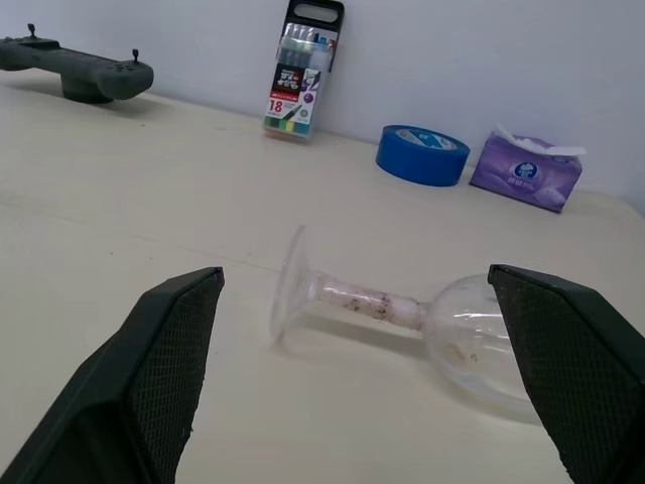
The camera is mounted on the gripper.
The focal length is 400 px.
Find the distance between the spot at 546,223 and the camera.
Answer:
Approx. 49.9cm.
Find the distance between the spot at 35,57 and the camera.
Answer:
Approx. 54.0cm.
Find the distance between the spot at 386,146 and the camera.
Answer:
Approx. 55.8cm.
Find the distance between the spot at 332,75 and the camera.
Answer:
Approx. 62.8cm.
Find the distance between the spot at 68,223 and the camera.
Answer:
Approx. 30.9cm.
Find the distance between the spot at 137,348 and the camera.
Answer:
Approx. 6.4cm.
